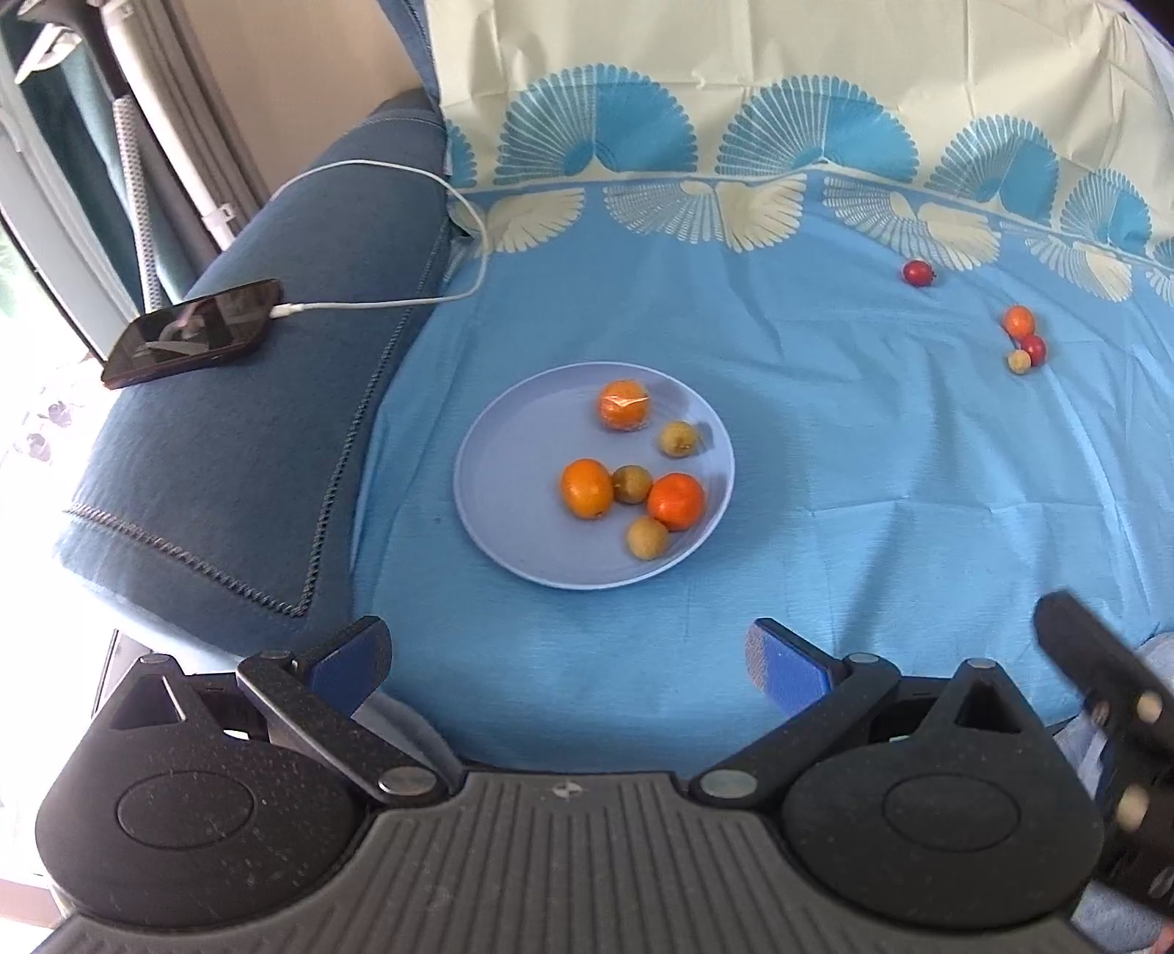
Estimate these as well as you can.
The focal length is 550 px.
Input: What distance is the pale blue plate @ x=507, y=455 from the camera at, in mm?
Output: approx. 410mm
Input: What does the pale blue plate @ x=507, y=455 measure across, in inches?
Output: approx. 7.8in
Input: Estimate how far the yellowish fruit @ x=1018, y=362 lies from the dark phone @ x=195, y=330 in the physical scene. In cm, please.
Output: approx. 71.1cm
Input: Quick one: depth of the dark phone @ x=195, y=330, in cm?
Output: approx. 31.3cm
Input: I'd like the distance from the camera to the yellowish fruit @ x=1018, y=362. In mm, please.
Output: approx. 389mm
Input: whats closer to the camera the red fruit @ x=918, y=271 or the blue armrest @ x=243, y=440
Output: the blue armrest
